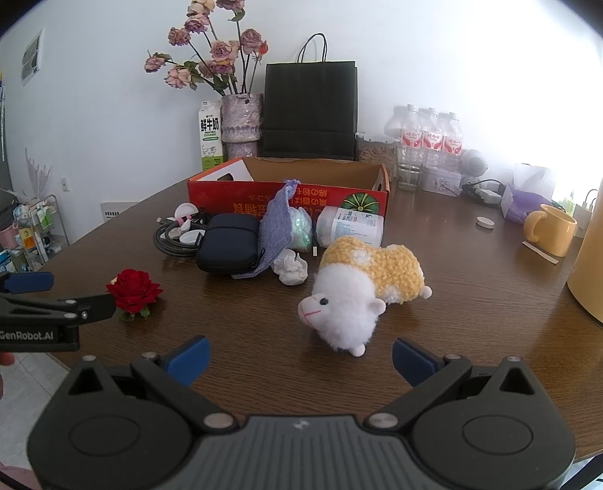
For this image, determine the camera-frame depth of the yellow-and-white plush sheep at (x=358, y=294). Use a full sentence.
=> In this image, the depth of the yellow-and-white plush sheep at (x=358, y=294) is roughly 0.215 metres.
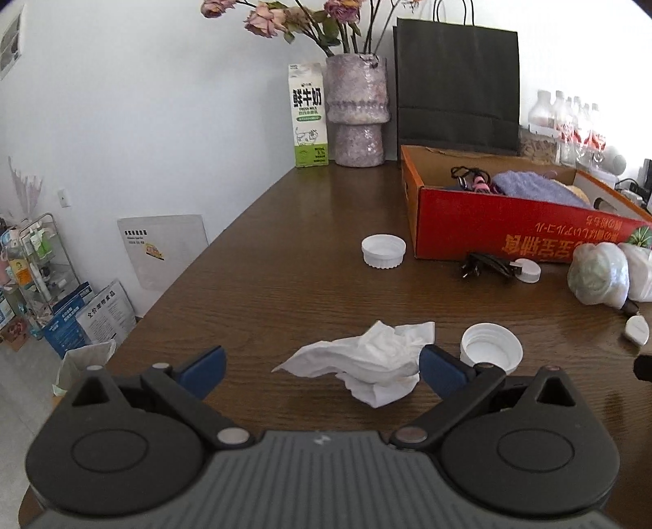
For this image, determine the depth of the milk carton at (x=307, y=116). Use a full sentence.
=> In this image, the depth of the milk carton at (x=307, y=116) is roughly 0.580 metres.
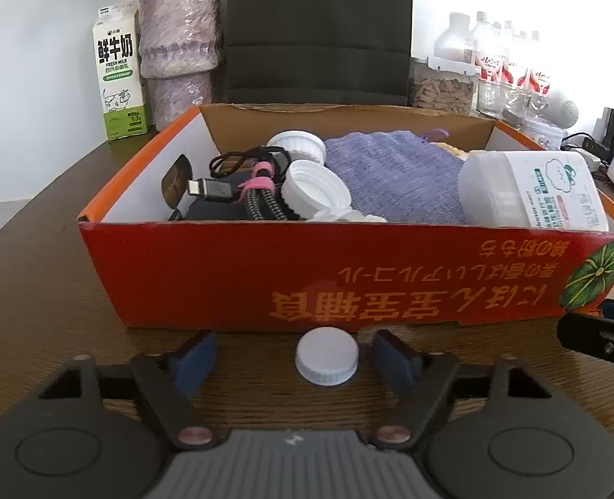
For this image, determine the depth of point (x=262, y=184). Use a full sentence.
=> In this image, the depth of point (x=262, y=184) is roughly 0.183 metres.
